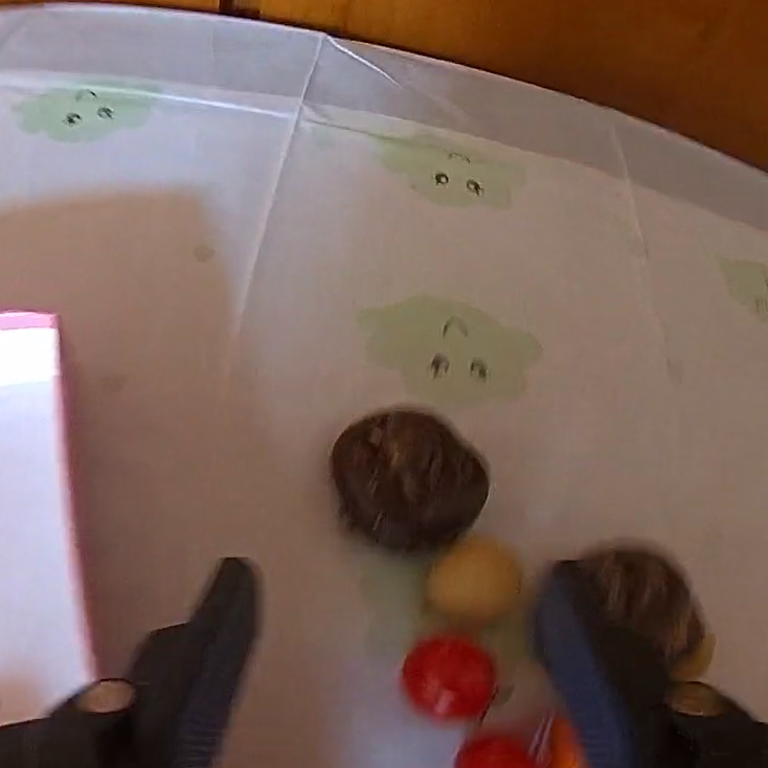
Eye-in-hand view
(1) Claim one says the dark brown fruit seen at (410, 487) is the smaller object; claim two says the red tomato seen at (445, 671) is the smaller object. Which is right, claim one or claim two?
Solution: Claim two
(2) If an opening were sized for the dark brown fruit seen at (410, 487) but the red tomato seen at (445, 671) needed to pass through, would it be too wide or too narrow?
Solution: Too wide
